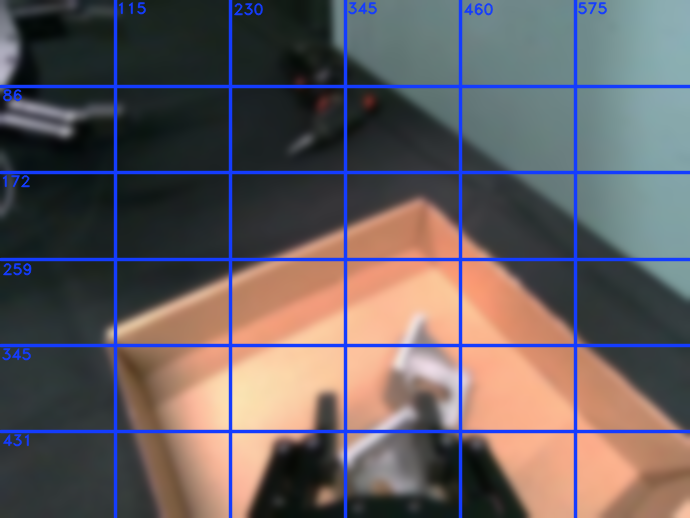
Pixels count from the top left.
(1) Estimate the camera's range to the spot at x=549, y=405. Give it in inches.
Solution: 9.1
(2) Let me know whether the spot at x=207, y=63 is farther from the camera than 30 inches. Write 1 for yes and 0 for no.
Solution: 0
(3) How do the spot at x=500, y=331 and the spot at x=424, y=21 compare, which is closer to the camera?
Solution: spot at x=500, y=331
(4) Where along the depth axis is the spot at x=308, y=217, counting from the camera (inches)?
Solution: 12.7
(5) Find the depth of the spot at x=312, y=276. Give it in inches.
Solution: 10.4
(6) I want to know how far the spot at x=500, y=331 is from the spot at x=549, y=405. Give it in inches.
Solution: 1.9
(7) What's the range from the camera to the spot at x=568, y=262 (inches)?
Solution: 11.8
